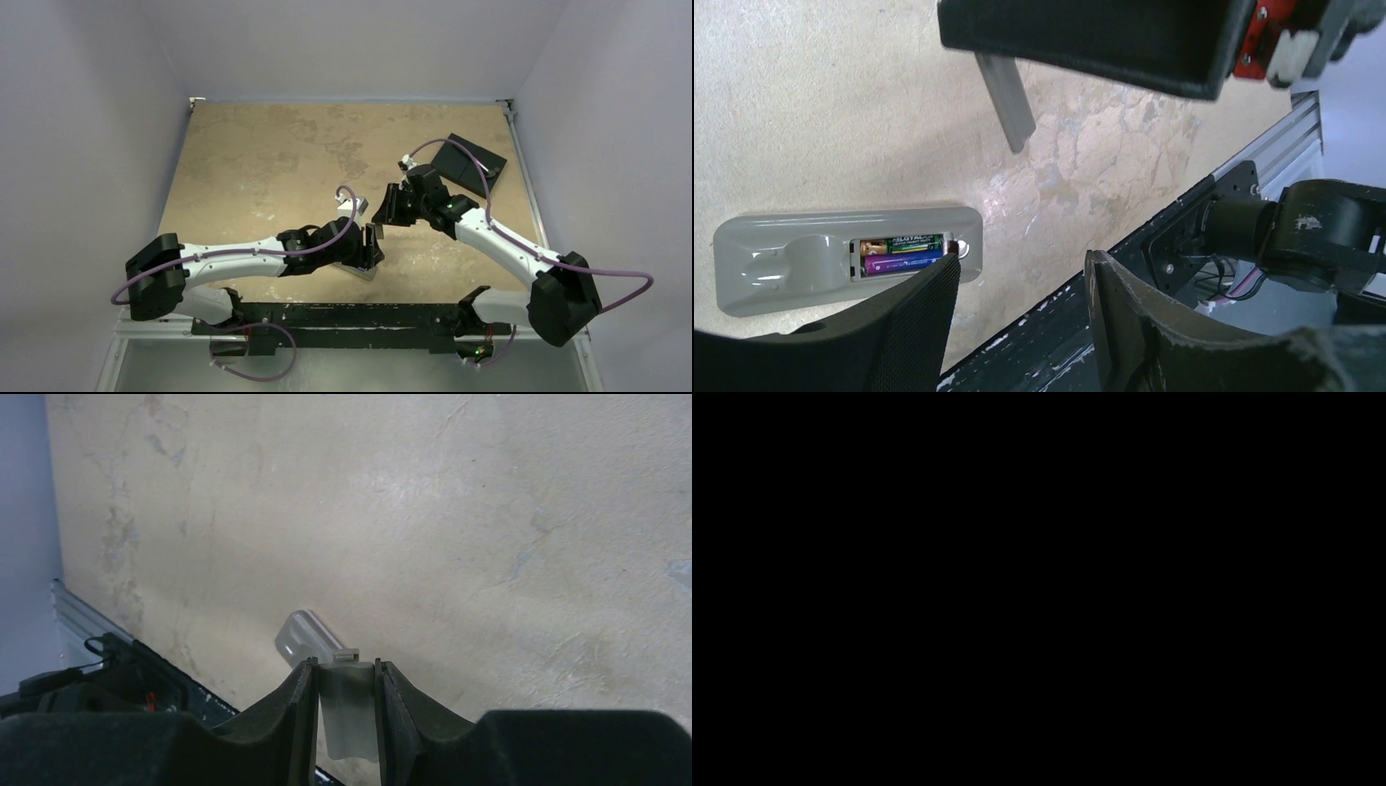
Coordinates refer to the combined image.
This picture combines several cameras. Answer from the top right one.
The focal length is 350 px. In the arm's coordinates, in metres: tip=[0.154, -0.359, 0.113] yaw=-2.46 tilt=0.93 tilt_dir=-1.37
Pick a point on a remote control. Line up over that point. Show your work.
Remote control: pixel (785, 261)
Going straight down, the gripper lands at: (961, 232)
Error right in the image ≈ -0.088 m
Error up in the image ≈ -0.008 m
Image right, in the arm's axes = (cos(yaw), sin(yaw)) = (cos(-2.46), sin(-2.46)) = (-0.777, -0.630)
Image up, in the arm's axes = (-sin(yaw), cos(yaw)) = (0.630, -0.777)
Move = error right × image right + error up × image up = -0.088 × (-0.777, -0.630) + (-0.008) × (0.630, -0.777) = (0.063, 0.062) m
Goal = tip + move = (0.154, -0.359) + (0.063, 0.062) = (0.217, -0.297) m
Length of the move = √(0.063² + 0.062²) = 0.088 m
Lined up before moving (within 0.02 m)? 0.088 ≥ 0.02, so no
